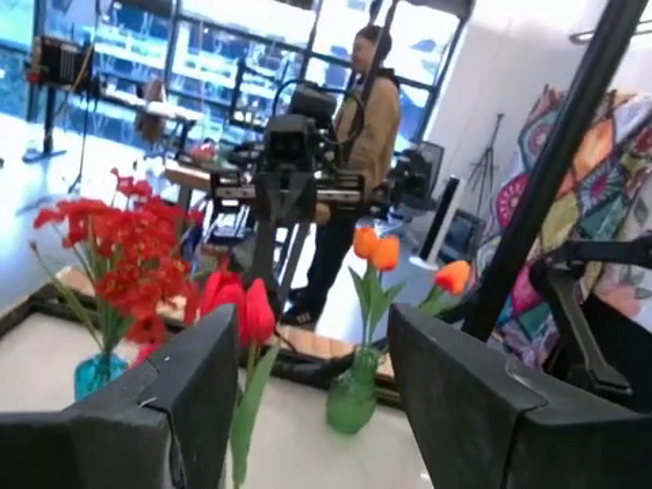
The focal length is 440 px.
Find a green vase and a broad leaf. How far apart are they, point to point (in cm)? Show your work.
Green vase: at (352, 400), depth ≈ 64.5 cm
Broad leaf: at (246, 409), depth ≈ 31.6 cm
Gap across the image ≈ 17.2 cm
Depth gap = 64.5 - 31.6 = 32.9 cm
Straight-line distance = sqrt(gap across the image^2 + depth gap^2) = sqrt(17.2^2 + 32.9^2) = 37.1 cm
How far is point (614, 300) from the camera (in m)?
2.29
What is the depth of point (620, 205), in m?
2.38
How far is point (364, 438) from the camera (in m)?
0.68
